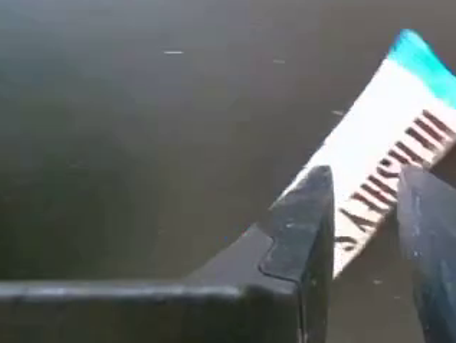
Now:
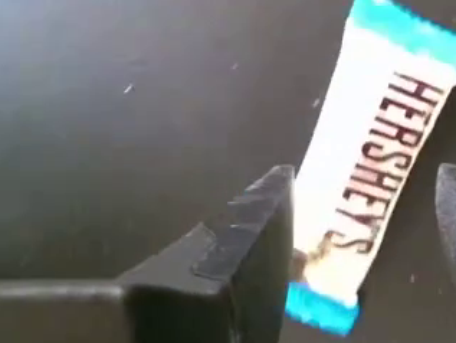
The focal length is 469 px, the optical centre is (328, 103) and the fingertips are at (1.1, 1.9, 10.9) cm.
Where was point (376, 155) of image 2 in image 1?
[387, 171]
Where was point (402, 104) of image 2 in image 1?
[421, 136]
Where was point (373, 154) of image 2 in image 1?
[384, 170]
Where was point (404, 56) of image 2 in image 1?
[431, 98]
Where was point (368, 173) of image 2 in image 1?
[376, 185]
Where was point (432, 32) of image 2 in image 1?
[455, 84]
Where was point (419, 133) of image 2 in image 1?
[427, 162]
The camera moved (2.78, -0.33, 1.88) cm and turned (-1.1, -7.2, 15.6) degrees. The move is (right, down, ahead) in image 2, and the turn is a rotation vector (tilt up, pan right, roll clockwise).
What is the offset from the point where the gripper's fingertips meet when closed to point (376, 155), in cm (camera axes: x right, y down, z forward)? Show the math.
Match in image 1: (387, 171)
Lens distortion: small
Corrected for the turn = (387, 171) rotated by (1.1, 7.2, -15.6) degrees = (463, 137)
Shift in x = 463 - 376 = 87 px
Pixels from centre = 463 - 328 = 135 px
Depth = (focal length * move right - pixels from centre * move ahead) / shift = (469 * 2.78 - 135 * 1.88) / 87 = (1303.82 - 253.8) / 87 = 1050.02 / 87 = 12.1 cm
Right of the camera = (x - centre x) * depth / focal length = (376 - 328) * 12.1 / 469 = 1.2 cm
Down from the camera = (y - centre y) * depth / focal length = (155 - 103) * 12.1 / 469 = 1.3 cm
Offset = (right, down, depth) - fingertips = (1.2, 1.3, 12.1) - (1.1, 1.9, 10.9) = (0.1, -0.6, 1.2) cm
Between the fingers? maybe
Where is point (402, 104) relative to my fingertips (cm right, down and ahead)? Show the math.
Match in image 1: (421, 136)
Lens distortion: small
Corrected for the turn = (421, 136) rotated by (1.1, 7.2, -15.6) degrees = (488, 93)
Shift in x = 488 - 402 = 86 px
Pixels from centre = 488 - 328 = 160 px
Depth = (focal length * move right - pixels from centre * move ahead) / shift = (469 * 2.78 - 160 * 1.88) / 86 = (1303.82 - 300.8) / 86 = 1003.02 / 86 = 11.7 cm
Right of the camera = (x - centre x) * depth / focal length = (402 - 328) * 11.7 / 469 = 1.8 cm
Down from the camera = (y - centre y) * depth / focal length = (104 - 103) * 11.7 / 469 = 0.0 cm
Offset = (right, down, depth) - fingertips = (1.8, 0.0, 11.7) - (1.1, 1.9, 10.9) = (0.7, -1.9, 0.8) cm
Between the fingers? maybe
